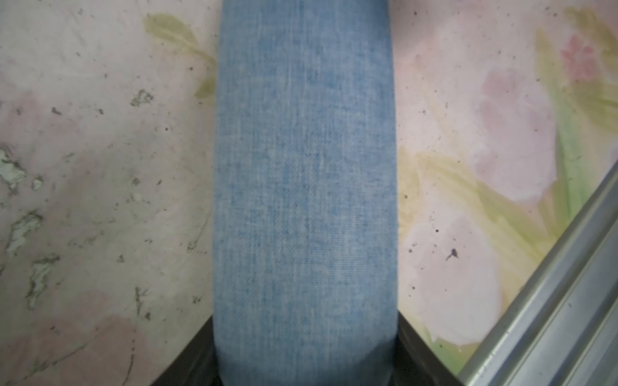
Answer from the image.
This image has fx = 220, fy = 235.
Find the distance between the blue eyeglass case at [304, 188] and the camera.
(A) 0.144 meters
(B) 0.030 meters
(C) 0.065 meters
(C) 0.065 meters
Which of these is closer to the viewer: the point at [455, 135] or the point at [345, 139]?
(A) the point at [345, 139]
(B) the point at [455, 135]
(A) the point at [345, 139]
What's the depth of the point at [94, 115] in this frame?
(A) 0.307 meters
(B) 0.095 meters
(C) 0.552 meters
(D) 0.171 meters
(B) 0.095 meters
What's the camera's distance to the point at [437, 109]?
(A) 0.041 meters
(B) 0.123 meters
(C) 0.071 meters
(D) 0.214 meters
(B) 0.123 meters
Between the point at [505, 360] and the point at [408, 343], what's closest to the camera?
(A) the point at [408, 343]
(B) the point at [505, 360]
(A) the point at [408, 343]
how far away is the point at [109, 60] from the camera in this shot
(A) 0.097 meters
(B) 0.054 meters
(A) 0.097 meters
